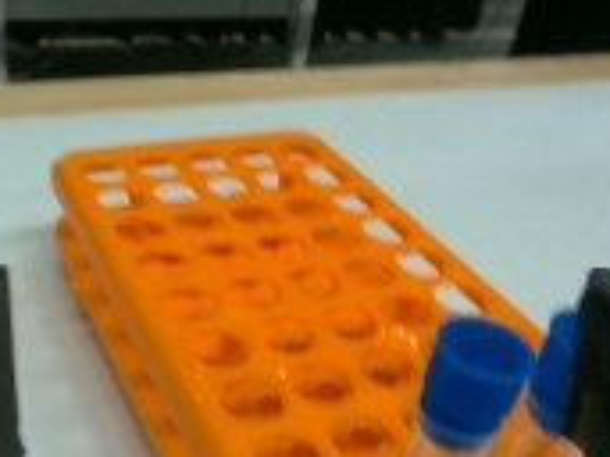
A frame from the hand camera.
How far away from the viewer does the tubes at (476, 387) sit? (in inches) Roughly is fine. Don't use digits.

five inches

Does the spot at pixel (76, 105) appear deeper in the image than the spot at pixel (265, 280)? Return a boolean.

true

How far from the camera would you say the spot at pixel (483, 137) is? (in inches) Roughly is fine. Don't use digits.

twenty-one inches

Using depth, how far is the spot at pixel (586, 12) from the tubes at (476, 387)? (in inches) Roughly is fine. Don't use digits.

sixty-three inches

